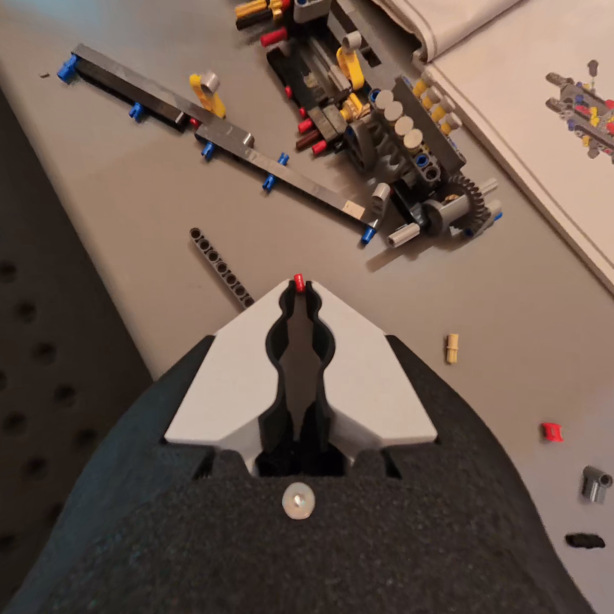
Please report the distance between the lens and the spot at (534, 391). (in centimeters) Roughly is fine.
15 cm.
Please report the distance between the lens and the spot at (363, 28). (in centimeters) Roughly is fine.
17 cm.
Please report the distance between the lens and the spot at (494, 261). (in centimeters) Roughly is fine.
16 cm.
Please report the distance between the lens and the spot at (522, 412). (in centimeters) Roughly is fine.
15 cm.
Please report the distance between the lens and the spot at (439, 278). (in centimeters) Roughly is fine.
16 cm.
Please report the distance between the lens and the spot at (5, 502). (in centimeters) Roughly is fine.
11 cm.
How far away from the viewer does the spot at (162, 388) sit, in centimeters? Roughly is fine.
8 cm.
Please give distance of the spot at (494, 261) from the spot at (522, 412). (in centimeters) Roughly is fine.
9 cm.
